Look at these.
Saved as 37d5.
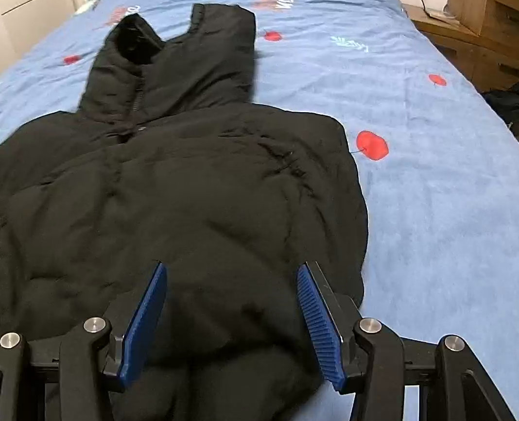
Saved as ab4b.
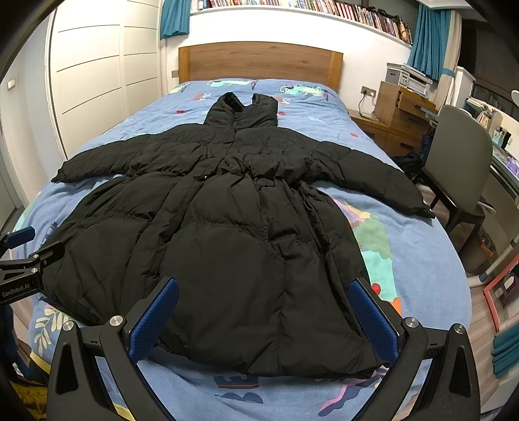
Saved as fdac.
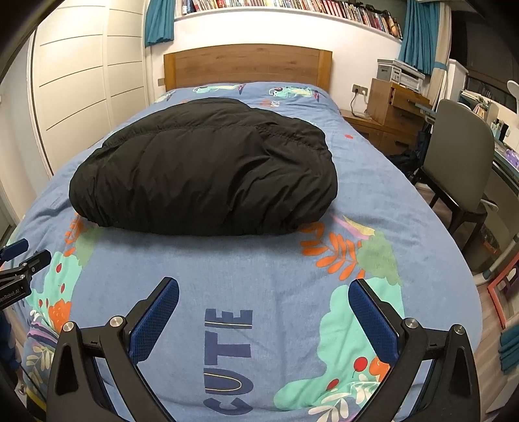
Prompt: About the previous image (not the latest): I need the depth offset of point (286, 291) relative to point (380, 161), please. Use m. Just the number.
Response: -0.241

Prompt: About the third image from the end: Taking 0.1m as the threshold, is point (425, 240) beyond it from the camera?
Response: yes

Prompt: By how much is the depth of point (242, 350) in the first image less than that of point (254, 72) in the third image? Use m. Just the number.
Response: 1.237

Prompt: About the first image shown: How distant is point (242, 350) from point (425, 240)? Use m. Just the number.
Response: 0.226

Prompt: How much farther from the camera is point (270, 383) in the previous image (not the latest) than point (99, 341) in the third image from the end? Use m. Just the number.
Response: 0.118

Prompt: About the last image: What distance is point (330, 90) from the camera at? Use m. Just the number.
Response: 1.511

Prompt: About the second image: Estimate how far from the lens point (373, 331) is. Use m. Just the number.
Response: 0.072

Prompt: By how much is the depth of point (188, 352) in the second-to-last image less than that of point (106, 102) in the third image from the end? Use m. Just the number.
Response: 0.202

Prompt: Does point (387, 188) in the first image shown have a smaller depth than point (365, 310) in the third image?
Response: no

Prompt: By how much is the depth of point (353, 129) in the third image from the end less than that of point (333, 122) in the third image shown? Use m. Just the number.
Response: 0.473

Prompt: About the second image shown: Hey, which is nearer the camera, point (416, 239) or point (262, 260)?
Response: point (262, 260)

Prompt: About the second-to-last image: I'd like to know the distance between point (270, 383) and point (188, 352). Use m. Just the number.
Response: 0.112

